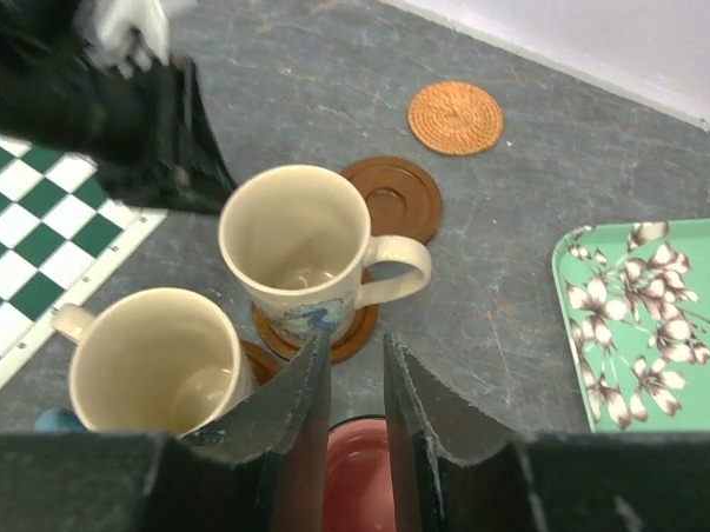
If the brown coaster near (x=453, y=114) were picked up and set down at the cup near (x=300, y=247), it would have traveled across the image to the left.
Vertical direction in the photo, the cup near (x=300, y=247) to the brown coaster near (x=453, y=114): up.
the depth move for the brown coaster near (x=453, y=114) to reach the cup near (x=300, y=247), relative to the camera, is closer
